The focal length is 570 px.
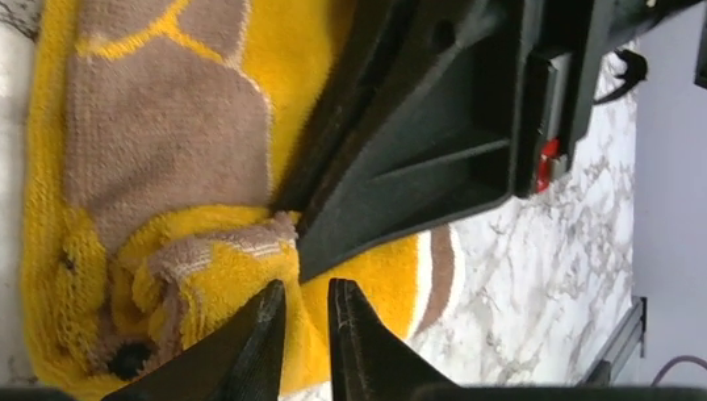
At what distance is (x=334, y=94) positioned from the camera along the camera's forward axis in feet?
0.57

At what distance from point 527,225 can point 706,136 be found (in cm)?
45.5

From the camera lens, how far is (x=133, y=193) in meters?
0.14

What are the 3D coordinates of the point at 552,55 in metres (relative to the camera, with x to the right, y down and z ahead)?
(0.057, -0.042, 0.168)

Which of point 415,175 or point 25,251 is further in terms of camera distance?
point 415,175

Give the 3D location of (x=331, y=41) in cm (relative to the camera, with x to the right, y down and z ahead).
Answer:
(-0.7, -5.0, 18.2)

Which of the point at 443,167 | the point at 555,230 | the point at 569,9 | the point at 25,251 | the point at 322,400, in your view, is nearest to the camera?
the point at 25,251

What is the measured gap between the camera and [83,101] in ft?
0.41

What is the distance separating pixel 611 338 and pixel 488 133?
0.59m

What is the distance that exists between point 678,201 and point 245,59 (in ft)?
2.47

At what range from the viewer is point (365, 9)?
6.91 inches

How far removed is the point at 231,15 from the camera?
0.15 metres

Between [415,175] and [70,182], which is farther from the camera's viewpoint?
[415,175]

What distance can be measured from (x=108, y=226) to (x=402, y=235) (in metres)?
0.09

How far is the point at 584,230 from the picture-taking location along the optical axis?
545mm

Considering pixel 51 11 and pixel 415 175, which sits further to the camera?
pixel 415 175

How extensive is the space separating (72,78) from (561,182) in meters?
0.42

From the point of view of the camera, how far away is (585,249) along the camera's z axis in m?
0.56

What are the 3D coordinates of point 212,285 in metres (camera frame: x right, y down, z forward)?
(-0.035, 0.021, 0.137)

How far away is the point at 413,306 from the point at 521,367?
265mm

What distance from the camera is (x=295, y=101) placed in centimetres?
17.1

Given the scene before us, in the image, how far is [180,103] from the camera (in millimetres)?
141

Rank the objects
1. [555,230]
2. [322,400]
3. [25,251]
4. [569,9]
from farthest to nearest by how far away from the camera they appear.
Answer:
[555,230] > [322,400] > [569,9] > [25,251]
